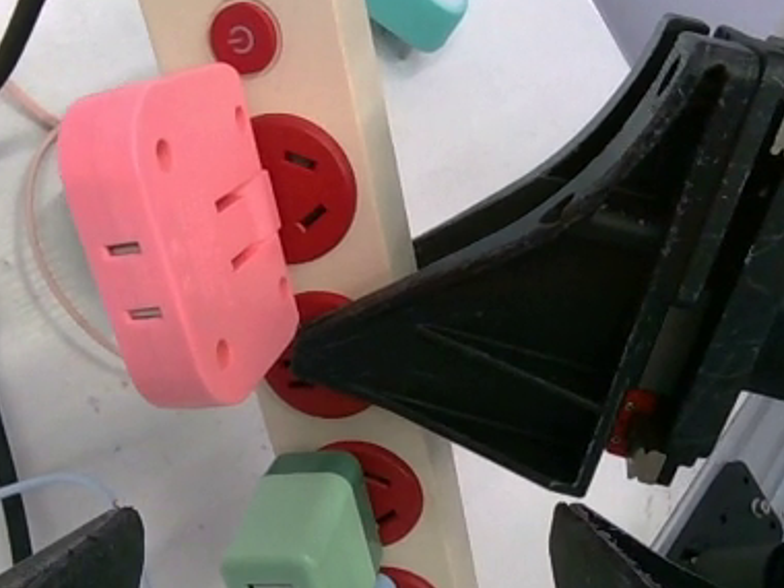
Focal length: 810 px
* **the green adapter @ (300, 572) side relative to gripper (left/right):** left
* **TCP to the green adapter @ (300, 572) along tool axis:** 0.012 m
